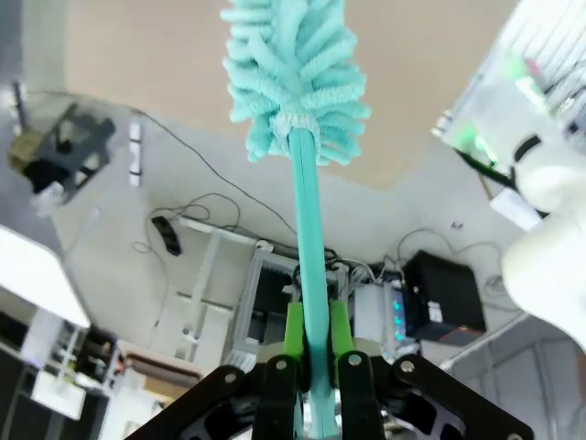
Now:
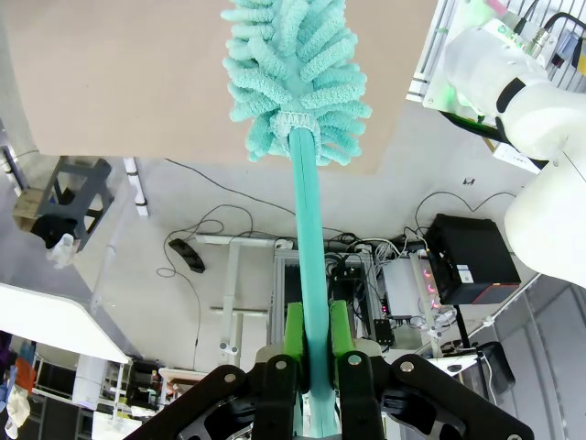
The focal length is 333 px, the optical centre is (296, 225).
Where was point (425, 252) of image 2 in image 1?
[399, 284]
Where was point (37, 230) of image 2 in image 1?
[28, 172]
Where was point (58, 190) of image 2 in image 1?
[58, 138]
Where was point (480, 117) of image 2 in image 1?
[492, 163]
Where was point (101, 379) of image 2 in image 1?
[53, 340]
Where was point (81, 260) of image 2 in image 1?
[60, 215]
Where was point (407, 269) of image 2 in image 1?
[379, 296]
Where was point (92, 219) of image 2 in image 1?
[84, 176]
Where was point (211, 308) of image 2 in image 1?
[177, 293]
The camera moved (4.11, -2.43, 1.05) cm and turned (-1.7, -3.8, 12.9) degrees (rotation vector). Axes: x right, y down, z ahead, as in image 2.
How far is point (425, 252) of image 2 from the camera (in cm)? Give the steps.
Same point in image 1: (399, 284)
Lens distortion: too large to triangulate
Depth ≈ 194.2 cm
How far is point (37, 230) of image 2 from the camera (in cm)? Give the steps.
Same point in image 1: (28, 172)
Lens distortion: too large to triangulate
Depth ≈ 129.2 cm
